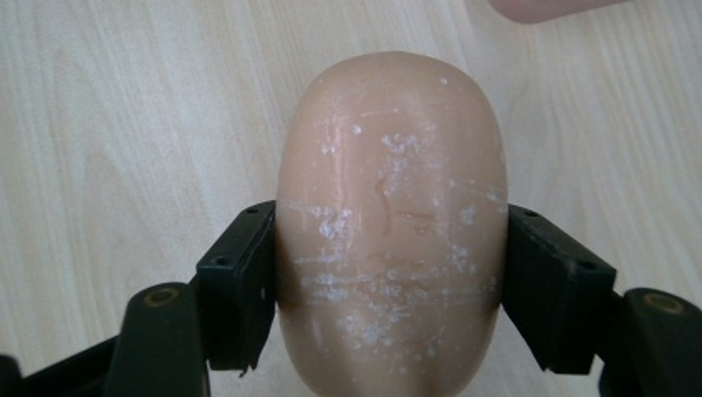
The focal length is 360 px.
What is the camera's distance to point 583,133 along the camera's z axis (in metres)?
0.155

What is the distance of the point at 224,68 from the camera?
14.9cm

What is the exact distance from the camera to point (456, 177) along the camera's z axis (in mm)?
74

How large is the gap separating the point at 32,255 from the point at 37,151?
0.042m

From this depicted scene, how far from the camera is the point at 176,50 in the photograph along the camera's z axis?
14.9cm

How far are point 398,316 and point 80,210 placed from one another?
13.9 cm

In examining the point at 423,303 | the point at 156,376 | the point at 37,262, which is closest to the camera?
the point at 156,376

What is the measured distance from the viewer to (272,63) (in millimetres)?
150

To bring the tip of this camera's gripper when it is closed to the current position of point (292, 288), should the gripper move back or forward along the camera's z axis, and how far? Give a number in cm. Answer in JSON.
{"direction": "back", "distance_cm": 3.2}

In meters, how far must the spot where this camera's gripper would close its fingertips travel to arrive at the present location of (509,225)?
0.039

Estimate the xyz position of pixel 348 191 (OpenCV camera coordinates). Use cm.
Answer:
(0.0, -0.2, 7.3)

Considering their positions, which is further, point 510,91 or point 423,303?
point 510,91

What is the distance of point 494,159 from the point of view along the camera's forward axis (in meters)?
0.080

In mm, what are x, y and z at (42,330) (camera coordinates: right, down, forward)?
(-121, 52, 141)

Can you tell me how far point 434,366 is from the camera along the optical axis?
0.074 metres

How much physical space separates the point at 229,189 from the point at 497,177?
0.348 ft

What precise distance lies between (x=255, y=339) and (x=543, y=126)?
14.4 cm

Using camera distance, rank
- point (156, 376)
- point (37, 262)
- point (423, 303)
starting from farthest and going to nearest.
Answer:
point (37, 262) → point (423, 303) → point (156, 376)

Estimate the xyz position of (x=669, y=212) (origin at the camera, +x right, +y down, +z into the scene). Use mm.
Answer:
(139, 6, 155)

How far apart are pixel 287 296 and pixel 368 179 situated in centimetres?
3.3

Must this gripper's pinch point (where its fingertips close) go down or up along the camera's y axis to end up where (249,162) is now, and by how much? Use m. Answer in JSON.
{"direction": "up", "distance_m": 0.023}

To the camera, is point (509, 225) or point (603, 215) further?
point (603, 215)

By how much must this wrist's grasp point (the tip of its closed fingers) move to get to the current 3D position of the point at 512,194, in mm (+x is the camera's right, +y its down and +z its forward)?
(60, -10, 40)

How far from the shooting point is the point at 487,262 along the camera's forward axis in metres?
0.079

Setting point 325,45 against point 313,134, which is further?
point 325,45

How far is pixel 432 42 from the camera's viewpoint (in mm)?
154

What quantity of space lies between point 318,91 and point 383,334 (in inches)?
2.12
